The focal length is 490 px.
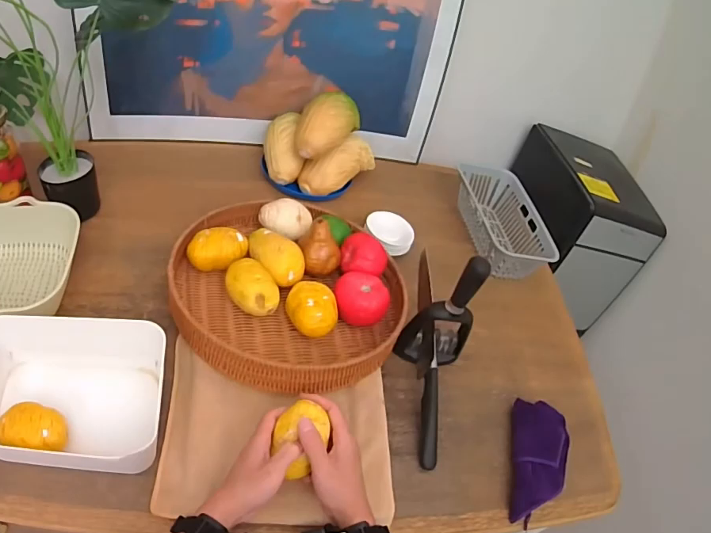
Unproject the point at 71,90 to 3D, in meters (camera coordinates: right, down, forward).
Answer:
(-0.538, -0.382, 0.825)

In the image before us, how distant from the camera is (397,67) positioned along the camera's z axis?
93.2cm

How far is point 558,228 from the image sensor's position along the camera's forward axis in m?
1.048

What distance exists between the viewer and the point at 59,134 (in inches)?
25.31

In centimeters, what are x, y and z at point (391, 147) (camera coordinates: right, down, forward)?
(9.2, -26.2, 107.1)

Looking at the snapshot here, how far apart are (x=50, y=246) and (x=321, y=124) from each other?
1.649 feet

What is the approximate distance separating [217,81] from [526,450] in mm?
830

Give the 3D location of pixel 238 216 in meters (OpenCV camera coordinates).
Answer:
(-0.189, -0.084, 0.787)

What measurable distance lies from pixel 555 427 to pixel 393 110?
2.220 ft

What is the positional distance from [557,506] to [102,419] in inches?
26.37

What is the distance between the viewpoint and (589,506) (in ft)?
2.137

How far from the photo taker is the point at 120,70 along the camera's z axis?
2.656 feet

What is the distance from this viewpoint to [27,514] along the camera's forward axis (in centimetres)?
40.7

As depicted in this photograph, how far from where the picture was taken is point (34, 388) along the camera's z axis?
49.7 centimetres

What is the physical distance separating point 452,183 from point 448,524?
69.0 centimetres

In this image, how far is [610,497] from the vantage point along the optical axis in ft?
2.193

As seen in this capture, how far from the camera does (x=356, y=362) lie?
637mm

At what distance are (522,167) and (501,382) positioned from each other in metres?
0.640
